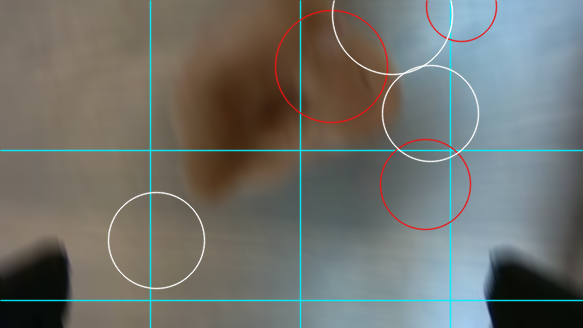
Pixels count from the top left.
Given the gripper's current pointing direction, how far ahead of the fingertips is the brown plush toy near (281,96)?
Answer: 112 mm.
